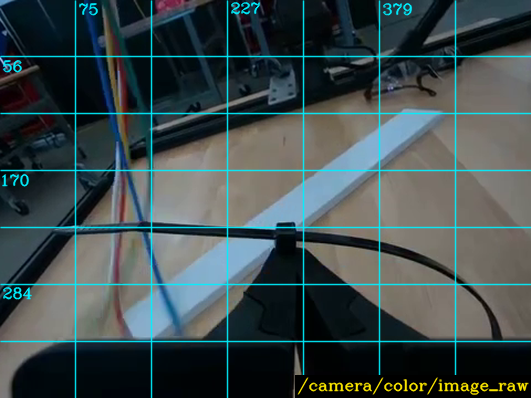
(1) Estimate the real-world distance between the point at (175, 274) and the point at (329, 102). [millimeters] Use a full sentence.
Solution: The point at (175, 274) and the point at (329, 102) sit about 385 mm from each other.
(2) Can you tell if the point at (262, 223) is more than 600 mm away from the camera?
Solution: No.
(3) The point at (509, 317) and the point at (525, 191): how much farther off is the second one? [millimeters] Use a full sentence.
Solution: Compared with the point at (509, 317), the point at (525, 191) is farther from the lens by 77 mm.
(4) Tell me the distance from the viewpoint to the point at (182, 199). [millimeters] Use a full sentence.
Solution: Relative to the camera, the point at (182, 199) sits at a depth of 460 mm.
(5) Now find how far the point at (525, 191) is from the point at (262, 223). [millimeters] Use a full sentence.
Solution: Measured in 3D, the distance from the point at (262, 223) to the point at (525, 191) is 218 mm.
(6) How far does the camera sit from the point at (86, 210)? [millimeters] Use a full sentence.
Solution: The distance from the camera to the point at (86, 210) is 517 mm.
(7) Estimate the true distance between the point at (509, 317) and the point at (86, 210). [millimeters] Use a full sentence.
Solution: The actual distance between the point at (509, 317) and the point at (86, 210) is close to 510 mm.
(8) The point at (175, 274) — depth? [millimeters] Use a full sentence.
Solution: From the viewpoint of this photo, the point at (175, 274) is 331 mm away.
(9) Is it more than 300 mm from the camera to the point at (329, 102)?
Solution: Yes.
